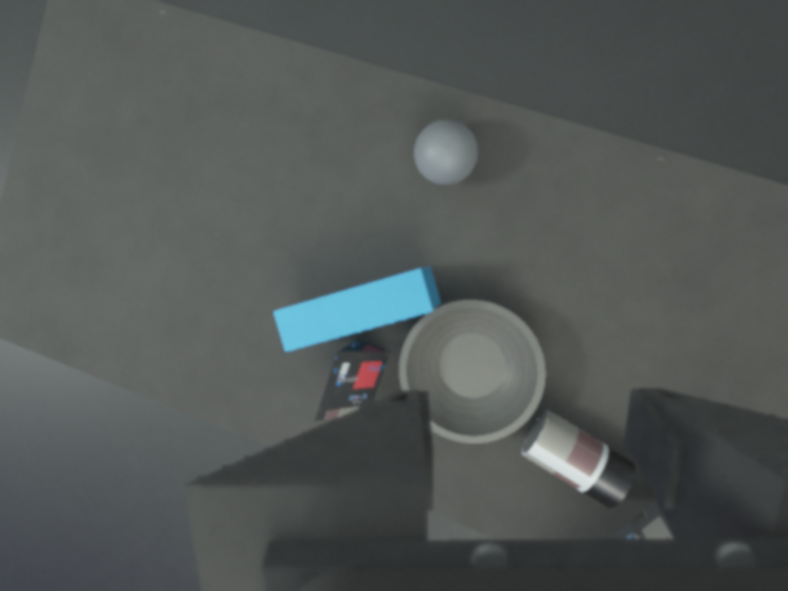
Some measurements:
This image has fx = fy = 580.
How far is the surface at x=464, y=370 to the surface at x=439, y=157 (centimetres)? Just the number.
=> 14
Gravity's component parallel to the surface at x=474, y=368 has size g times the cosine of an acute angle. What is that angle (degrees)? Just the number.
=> 90
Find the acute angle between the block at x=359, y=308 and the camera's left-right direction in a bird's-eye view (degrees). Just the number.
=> 16
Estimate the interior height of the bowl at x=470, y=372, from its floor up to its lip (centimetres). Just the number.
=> 2
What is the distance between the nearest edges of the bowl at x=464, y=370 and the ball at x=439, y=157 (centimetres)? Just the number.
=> 7
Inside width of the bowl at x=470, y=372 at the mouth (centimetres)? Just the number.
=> 8
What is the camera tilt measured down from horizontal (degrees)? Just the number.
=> 79
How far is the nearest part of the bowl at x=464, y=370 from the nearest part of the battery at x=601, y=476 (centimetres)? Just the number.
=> 1
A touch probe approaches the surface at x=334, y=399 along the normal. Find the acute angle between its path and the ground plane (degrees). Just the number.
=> 25
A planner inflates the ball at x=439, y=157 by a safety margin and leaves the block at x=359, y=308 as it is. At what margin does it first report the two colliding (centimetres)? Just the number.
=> 5
